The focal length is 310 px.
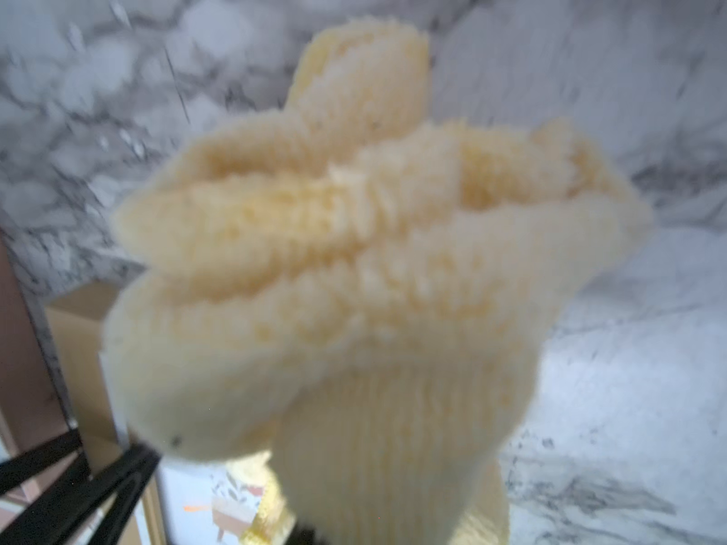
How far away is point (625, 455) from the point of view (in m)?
0.118

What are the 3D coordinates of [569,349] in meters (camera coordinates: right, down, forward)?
(0.070, 0.025, 0.106)

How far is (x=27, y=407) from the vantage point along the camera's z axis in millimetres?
159

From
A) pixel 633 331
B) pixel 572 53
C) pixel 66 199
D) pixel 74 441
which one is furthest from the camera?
pixel 74 441

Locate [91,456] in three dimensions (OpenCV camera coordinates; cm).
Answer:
(-13.5, 8.5, 15.1)

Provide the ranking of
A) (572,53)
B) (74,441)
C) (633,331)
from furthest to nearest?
(74,441), (633,331), (572,53)

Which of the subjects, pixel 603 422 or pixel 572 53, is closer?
pixel 572 53

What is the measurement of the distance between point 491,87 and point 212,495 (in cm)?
23.3

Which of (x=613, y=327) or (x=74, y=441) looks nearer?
(x=613, y=327)

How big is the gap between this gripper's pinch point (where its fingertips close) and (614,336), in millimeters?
88

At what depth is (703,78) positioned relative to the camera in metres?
0.074

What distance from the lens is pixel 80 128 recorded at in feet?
0.360

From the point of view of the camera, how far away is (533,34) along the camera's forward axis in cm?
7.6

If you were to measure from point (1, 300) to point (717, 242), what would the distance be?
27.5cm

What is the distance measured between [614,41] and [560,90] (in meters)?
0.014

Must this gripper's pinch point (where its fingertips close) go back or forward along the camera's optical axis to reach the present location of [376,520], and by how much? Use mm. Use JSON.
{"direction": "back", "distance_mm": 43}

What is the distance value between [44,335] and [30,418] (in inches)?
1.76

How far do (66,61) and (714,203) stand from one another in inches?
8.00

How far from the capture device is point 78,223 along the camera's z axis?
0.126 m

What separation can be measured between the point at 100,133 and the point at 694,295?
20.3cm

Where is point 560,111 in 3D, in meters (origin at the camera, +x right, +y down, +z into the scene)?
(0.053, -0.040, 0.081)

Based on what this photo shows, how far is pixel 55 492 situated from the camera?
132 millimetres

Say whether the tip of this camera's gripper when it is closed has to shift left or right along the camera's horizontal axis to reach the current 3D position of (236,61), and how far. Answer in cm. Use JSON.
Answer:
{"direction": "left", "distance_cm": 3.9}

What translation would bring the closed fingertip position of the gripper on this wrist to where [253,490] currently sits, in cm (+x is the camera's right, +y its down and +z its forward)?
(-6.2, 6.6, 7.8)

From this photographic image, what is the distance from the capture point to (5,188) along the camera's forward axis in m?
0.126

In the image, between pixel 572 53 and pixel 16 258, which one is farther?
pixel 16 258

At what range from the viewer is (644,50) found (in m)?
0.074
